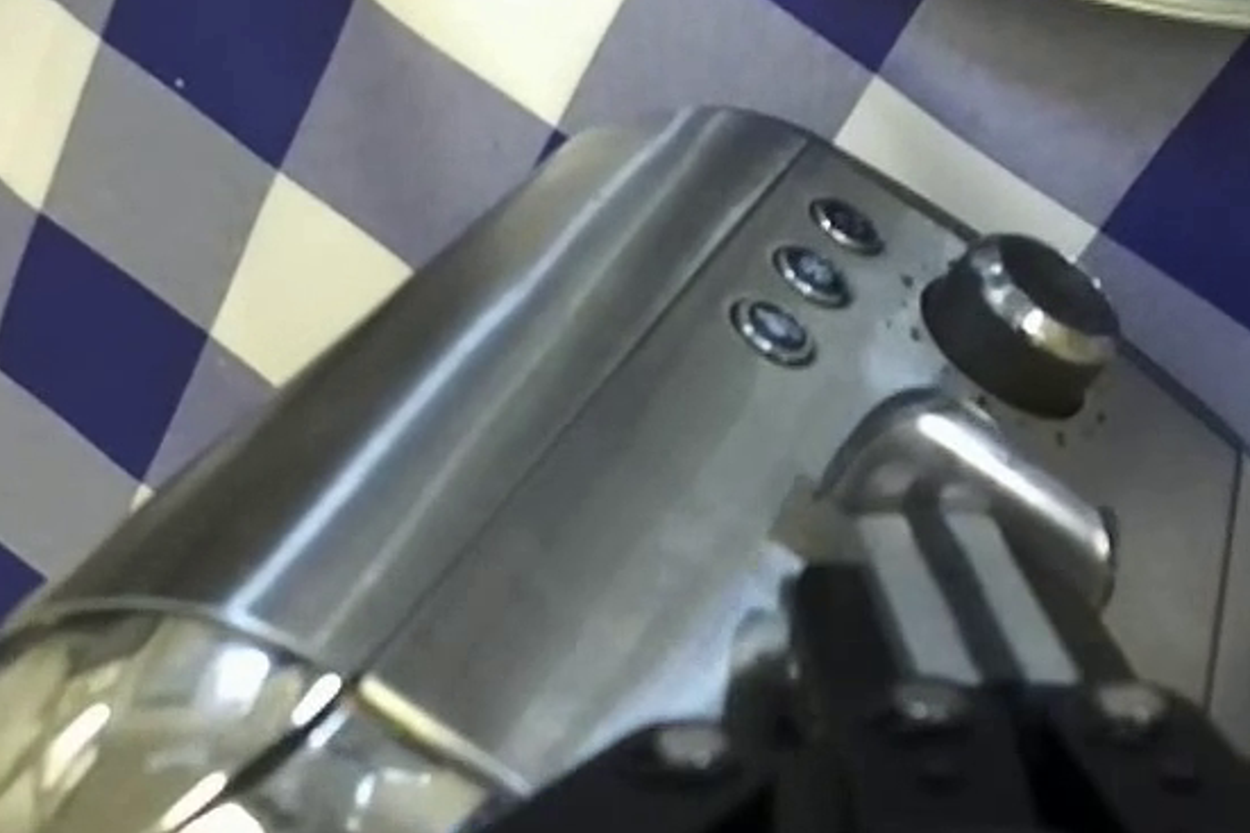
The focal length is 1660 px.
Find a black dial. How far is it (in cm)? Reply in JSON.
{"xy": [1024, 318], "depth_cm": 22.6}
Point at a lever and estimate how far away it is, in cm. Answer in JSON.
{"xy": [974, 459], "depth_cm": 20.0}
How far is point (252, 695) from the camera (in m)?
0.155
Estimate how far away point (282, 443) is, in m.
0.186
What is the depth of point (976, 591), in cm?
15.3
